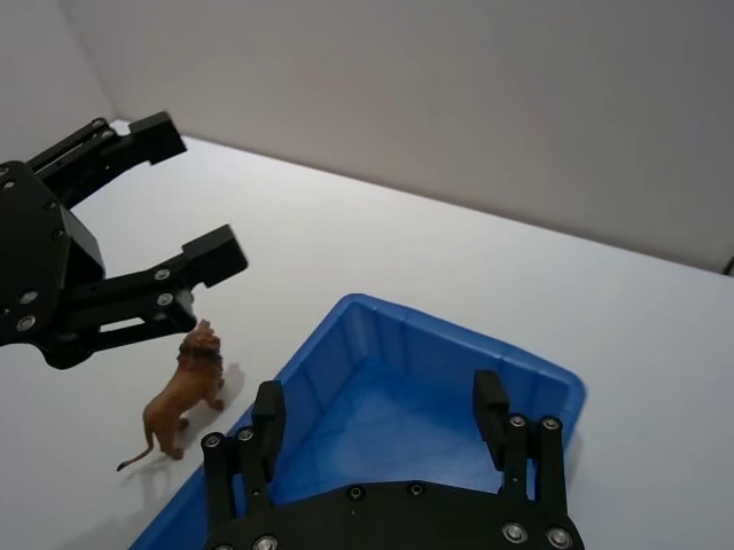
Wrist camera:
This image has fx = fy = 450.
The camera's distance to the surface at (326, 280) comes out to 0.473 meters.
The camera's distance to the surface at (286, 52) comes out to 0.542 meters.
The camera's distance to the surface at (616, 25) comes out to 0.342 meters.
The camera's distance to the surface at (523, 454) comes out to 0.142 meters.
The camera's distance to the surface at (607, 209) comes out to 0.442 meters.
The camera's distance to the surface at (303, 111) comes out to 0.591 meters.
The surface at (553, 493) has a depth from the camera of 0.129 meters.
